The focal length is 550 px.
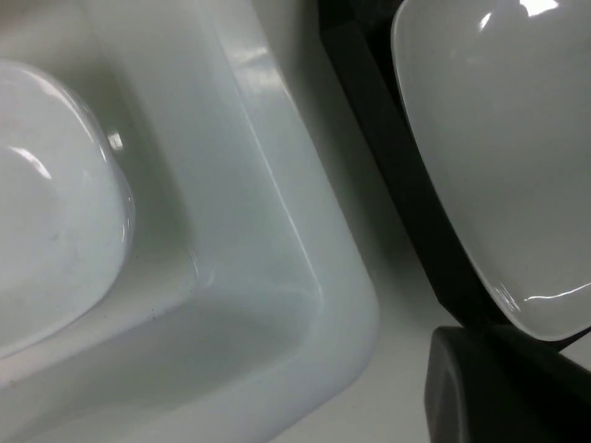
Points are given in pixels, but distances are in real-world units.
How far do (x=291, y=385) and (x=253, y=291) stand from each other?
3.10 inches

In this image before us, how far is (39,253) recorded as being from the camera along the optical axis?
0.26m

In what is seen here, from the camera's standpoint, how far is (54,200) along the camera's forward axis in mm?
268

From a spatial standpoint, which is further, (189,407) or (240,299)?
(240,299)

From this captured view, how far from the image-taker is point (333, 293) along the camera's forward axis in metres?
0.18

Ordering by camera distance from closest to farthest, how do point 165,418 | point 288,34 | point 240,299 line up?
point 165,418 → point 240,299 → point 288,34

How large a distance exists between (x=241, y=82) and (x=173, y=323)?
0.17 meters

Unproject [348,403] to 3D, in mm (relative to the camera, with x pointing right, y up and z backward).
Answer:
(32, -110, -339)

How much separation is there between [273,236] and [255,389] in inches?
2.13

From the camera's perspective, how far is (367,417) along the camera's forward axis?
1.125ft

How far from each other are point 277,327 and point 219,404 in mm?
45

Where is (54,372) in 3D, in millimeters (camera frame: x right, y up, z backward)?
(-125, -79, -282)

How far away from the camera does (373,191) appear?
0.36 meters

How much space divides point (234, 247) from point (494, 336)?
0.517 feet

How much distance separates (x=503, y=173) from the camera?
391 mm

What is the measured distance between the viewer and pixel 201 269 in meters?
0.32

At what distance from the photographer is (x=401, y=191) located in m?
0.35

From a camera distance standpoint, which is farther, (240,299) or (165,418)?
(240,299)

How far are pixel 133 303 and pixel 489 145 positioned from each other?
0.843 feet

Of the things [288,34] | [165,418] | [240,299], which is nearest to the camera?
[165,418]

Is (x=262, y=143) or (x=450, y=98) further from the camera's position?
(x=450, y=98)

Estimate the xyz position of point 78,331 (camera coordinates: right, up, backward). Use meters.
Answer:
(-0.116, -0.059, -0.291)

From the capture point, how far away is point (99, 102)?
307 mm
